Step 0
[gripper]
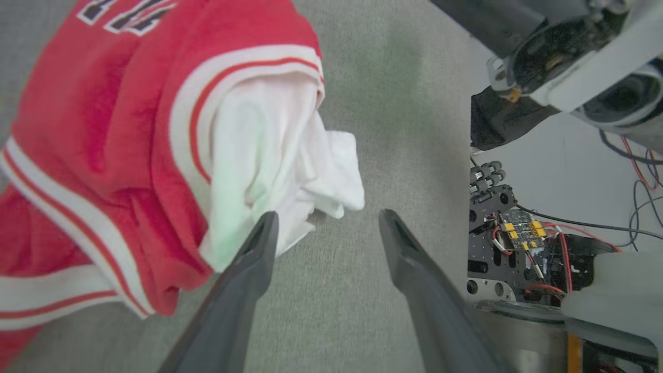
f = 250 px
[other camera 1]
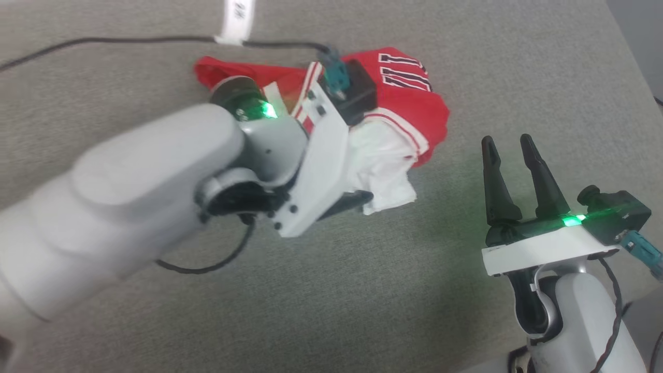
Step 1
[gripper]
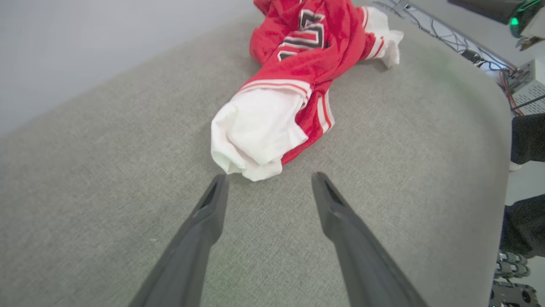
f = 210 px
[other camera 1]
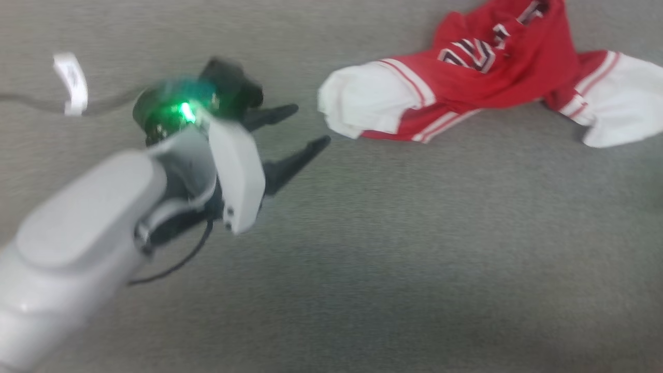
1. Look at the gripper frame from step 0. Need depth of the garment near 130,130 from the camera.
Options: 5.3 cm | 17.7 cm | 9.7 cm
9.7 cm
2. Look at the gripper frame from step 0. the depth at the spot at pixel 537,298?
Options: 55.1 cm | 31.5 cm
55.1 cm
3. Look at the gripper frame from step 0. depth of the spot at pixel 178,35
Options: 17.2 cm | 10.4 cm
10.4 cm
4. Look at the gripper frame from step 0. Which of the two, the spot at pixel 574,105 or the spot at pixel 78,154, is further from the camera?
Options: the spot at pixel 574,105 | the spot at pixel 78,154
the spot at pixel 574,105
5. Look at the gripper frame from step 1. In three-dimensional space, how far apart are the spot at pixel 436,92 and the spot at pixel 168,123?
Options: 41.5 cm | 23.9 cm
41.5 cm
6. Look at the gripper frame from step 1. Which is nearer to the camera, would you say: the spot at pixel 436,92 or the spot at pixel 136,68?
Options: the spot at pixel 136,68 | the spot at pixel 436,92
the spot at pixel 136,68
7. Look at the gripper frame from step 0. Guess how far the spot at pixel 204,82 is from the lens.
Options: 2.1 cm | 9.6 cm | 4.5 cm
9.6 cm
